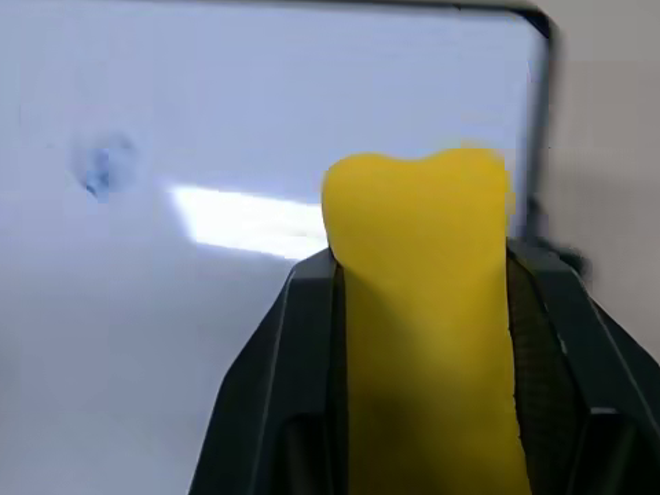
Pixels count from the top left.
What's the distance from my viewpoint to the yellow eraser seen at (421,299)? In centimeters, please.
Approx. 8.5 centimeters

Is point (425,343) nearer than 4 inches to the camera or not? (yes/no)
Yes

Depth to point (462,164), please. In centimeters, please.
Approx. 8.6 centimeters

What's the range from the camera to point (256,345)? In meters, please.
Approx. 0.073 meters

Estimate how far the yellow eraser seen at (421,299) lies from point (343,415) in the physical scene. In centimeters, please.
Approx. 2.4 centimeters

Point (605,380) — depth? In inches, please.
Approx. 2.5 inches

